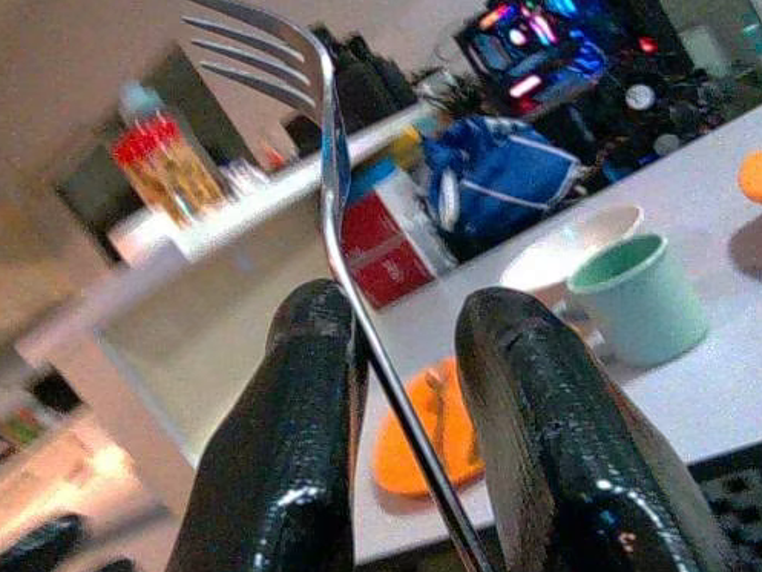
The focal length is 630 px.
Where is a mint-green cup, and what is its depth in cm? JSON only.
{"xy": [633, 289], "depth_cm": 45.0}
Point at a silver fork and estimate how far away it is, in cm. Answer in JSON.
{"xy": [290, 62], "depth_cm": 13.2}
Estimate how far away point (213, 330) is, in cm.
89.8
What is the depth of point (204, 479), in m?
0.062
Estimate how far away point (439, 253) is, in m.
1.172
